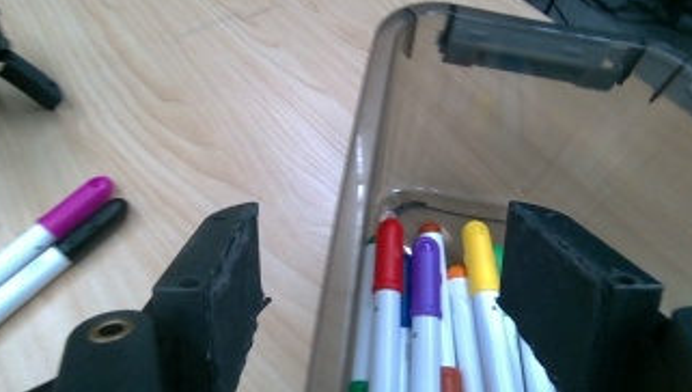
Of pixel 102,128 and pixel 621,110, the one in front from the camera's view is pixel 621,110.
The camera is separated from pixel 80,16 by 39.5 cm.
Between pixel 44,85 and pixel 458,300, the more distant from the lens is pixel 44,85.
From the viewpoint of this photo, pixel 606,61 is 23.7 cm away.
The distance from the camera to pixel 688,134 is 22.3 cm.
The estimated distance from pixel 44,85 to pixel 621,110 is 36.0 cm.
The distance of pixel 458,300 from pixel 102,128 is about 26.8 cm.
